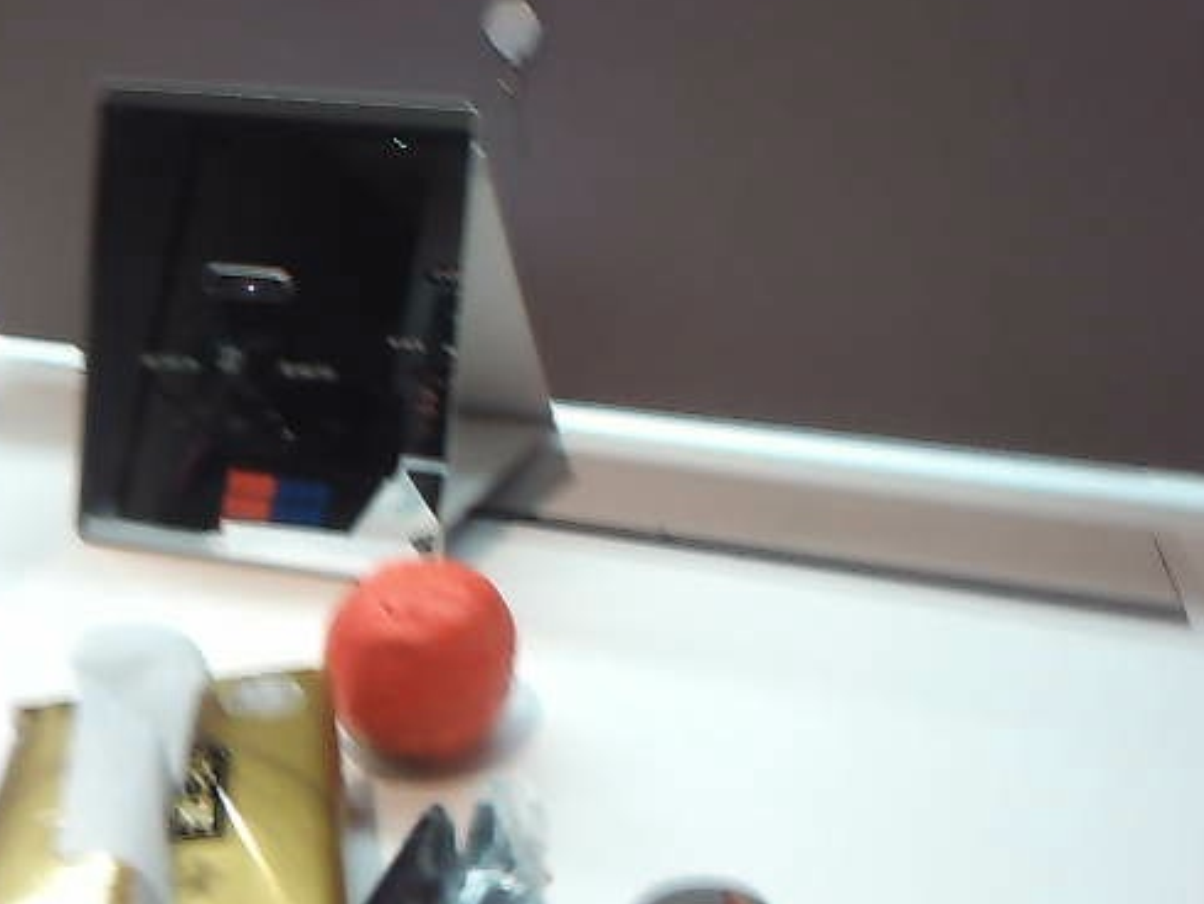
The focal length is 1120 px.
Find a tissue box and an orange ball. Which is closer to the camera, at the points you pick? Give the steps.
Tissue box: at (257, 860), depth ≈ 29.0 cm
Orange ball: at (422, 639), depth ≈ 38.9 cm
Comparison: 29.0 < 38.9
Answer: tissue box
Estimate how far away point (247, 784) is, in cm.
31.6
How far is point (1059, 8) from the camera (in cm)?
56.0
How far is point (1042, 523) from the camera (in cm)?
61.6
